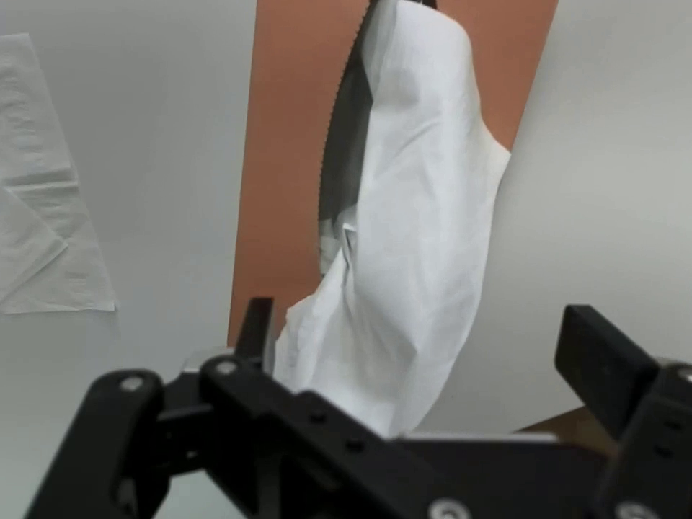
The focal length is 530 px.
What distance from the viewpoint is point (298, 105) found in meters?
0.222

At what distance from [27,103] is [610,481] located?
0.396 meters

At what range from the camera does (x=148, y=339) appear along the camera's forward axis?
0.434 m

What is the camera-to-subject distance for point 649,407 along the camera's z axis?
0.324 feet

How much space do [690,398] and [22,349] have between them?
484mm

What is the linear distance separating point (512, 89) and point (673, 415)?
15.6 centimetres

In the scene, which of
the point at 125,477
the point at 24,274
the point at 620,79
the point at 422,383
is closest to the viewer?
the point at 125,477

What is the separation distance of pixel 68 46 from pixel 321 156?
0.219 m

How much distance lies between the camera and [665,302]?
39.9 centimetres

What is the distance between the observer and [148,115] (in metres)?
0.353

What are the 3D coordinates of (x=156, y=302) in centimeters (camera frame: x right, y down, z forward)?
(-15.2, 3.4, 41.7)

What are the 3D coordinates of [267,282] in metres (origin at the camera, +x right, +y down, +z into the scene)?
(-0.039, 0.011, 0.259)

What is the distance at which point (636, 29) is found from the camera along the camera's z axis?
0.322 meters

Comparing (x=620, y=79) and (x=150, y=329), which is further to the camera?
(x=150, y=329)

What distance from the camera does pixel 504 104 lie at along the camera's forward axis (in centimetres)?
22.2

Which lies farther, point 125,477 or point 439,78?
point 439,78

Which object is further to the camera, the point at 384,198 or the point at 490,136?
the point at 490,136

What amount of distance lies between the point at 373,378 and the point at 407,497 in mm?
113

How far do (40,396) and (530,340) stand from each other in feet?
1.404

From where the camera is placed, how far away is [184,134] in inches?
14.08

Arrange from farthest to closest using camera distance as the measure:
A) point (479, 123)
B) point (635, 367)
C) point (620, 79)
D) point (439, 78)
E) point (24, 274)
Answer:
point (24, 274), point (620, 79), point (479, 123), point (439, 78), point (635, 367)

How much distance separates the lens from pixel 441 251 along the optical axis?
17.0cm

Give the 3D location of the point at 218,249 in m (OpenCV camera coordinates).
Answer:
(-0.097, -0.007, 0.395)
